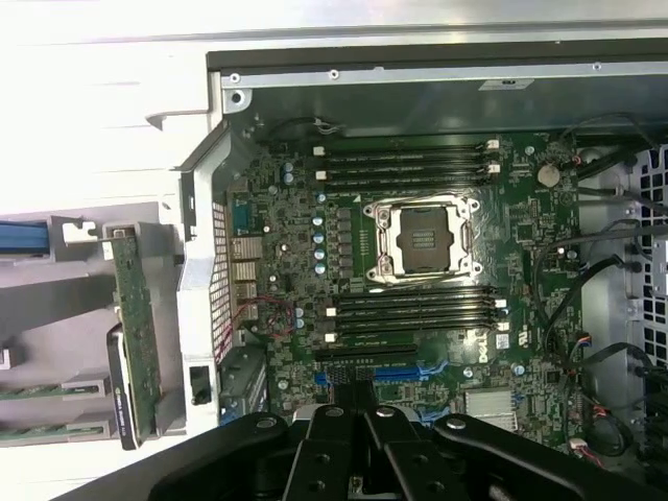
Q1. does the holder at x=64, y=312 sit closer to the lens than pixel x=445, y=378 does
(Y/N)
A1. Y.

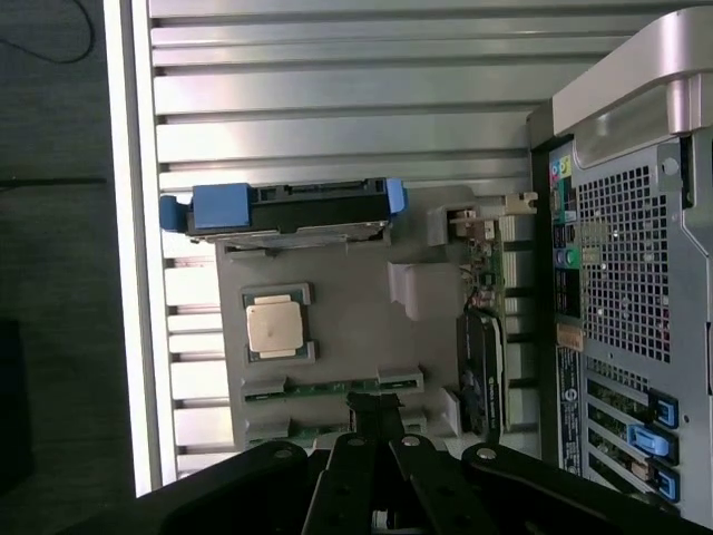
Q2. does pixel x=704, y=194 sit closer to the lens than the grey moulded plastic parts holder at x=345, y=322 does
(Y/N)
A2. Y.

